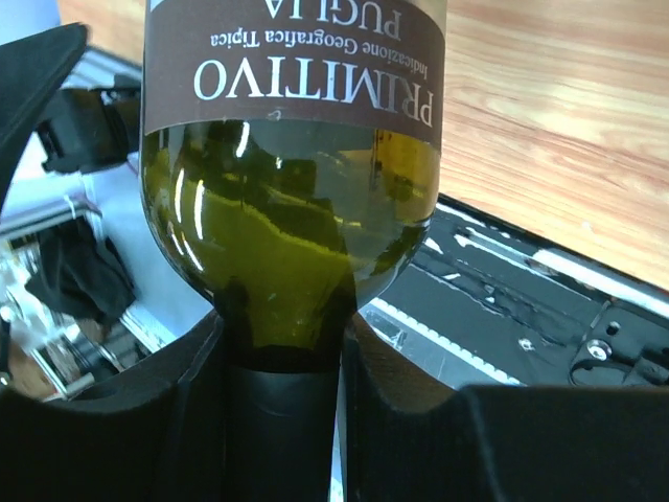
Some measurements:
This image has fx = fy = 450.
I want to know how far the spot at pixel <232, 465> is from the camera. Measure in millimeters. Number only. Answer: 112
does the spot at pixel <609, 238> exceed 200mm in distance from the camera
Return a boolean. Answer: true
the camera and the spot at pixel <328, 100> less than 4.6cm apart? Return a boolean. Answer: false
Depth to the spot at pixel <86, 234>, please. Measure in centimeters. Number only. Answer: 86.2
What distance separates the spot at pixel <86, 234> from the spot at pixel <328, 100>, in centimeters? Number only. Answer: 91.1
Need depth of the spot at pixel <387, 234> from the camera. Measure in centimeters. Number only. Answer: 10.9
